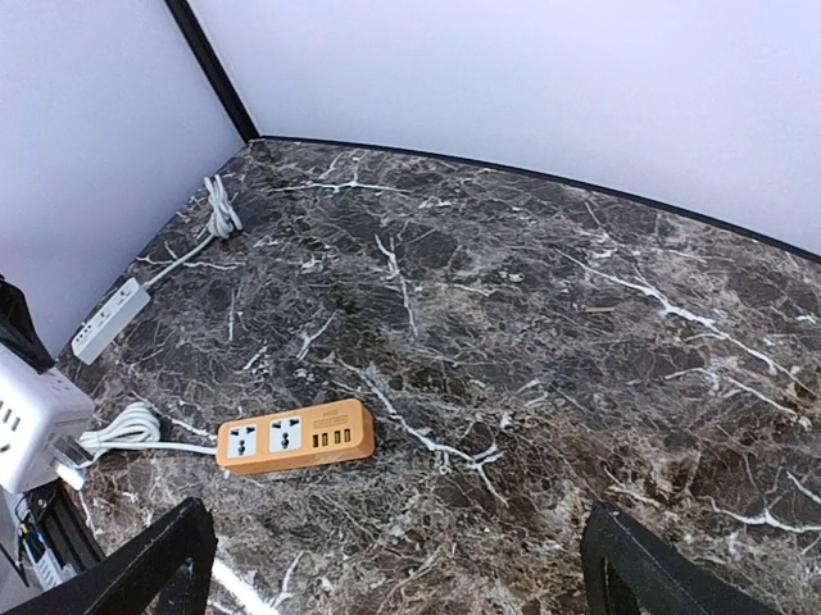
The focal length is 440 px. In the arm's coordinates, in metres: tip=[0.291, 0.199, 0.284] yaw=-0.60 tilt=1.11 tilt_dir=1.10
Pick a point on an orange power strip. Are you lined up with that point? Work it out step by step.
Orange power strip: at (323, 434)
Where the gripper would land if it went straight down: (486, 572)
Offset right in the image ≈ -0.135 m
Offset up in the image ≈ 0.126 m
Image right, in the arm's axes = (cos(yaw), sin(yaw)) = (cos(-0.60), sin(-0.60)) = (0.825, -0.565)
Image up, in the arm's axes = (-sin(yaw), cos(yaw)) = (0.565, 0.825)
Move = offset right * image right + offset up * image up = -0.135 * (0.825, -0.565) + 0.126 * (0.565, 0.825) = (-0.040, 0.180) m
Goal = tip + move = (0.291, 0.199) + (-0.040, 0.180) = (0.251, 0.379) m
Length of the move = sqrt((-0.040)^2 + 0.180^2) = 0.184 m
Lined up (within 0.02 m)? 0.184 >= 0.02, so no
